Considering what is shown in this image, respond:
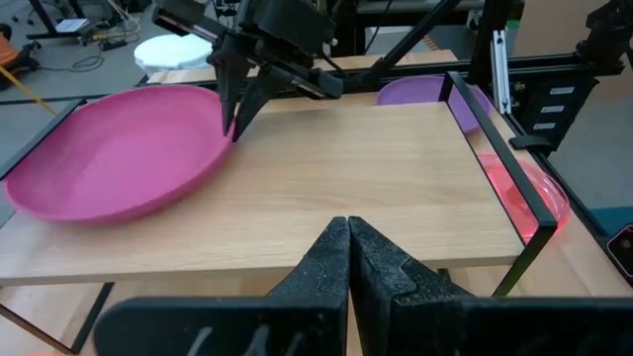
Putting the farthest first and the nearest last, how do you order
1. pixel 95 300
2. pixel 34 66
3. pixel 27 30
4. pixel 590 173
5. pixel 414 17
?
pixel 27 30 → pixel 34 66 → pixel 590 173 → pixel 414 17 → pixel 95 300

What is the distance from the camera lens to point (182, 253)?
232mm

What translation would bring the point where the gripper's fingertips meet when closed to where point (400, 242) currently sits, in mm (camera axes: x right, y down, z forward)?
(47, 25, 118)

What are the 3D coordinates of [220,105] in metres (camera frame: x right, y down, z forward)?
(-0.106, -0.081, 0.341)

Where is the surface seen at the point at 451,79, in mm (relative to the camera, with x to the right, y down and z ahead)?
(135, -103, 325)

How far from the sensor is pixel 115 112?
342mm

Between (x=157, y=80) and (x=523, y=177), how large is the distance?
2.692 feet

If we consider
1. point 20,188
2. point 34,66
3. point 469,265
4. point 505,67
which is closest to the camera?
point 469,265

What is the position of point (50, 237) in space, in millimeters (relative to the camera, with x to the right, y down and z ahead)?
(-212, 45, 251)

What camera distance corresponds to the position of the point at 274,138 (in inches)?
13.04

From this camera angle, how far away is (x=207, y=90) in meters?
0.35

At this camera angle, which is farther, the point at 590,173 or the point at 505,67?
the point at 590,173

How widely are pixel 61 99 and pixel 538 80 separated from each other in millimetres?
3312

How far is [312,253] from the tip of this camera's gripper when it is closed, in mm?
34

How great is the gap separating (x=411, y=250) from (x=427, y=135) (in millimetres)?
139

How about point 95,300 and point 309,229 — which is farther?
point 95,300

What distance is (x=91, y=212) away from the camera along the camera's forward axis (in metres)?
0.27

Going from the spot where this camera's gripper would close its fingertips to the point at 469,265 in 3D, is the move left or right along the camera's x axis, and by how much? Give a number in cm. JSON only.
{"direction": "right", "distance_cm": 9.2}

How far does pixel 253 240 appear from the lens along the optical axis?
0.24 m

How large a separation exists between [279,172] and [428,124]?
0.16 m

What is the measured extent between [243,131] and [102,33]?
4.55 m

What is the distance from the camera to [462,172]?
27.4 cm

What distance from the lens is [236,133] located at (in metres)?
0.32

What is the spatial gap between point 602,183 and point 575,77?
4.234 ft

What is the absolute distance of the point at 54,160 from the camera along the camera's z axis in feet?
0.97

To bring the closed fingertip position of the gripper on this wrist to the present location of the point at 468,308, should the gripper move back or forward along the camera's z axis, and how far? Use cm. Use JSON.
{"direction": "back", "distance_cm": 7.4}

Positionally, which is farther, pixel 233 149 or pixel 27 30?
pixel 27 30
